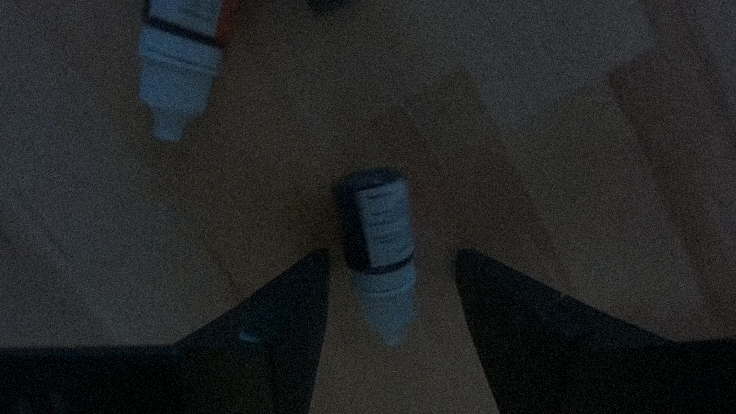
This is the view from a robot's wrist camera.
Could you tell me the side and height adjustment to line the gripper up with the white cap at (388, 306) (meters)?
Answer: left 0.005m, down 0.004m
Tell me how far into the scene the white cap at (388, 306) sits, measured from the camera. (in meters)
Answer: 0.100m
